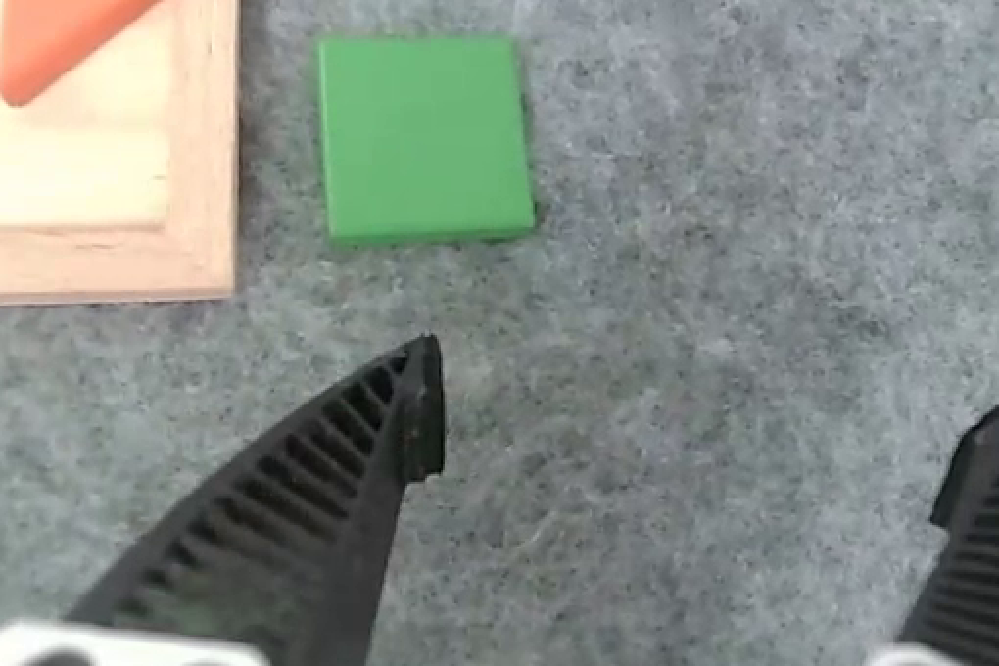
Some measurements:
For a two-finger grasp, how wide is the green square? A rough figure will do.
0.04 m
